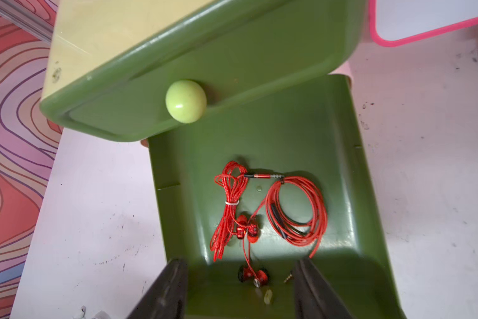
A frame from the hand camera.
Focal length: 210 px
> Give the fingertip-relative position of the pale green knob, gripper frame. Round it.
3 centimeters left, 6 centimeters up, 6 centimeters forward
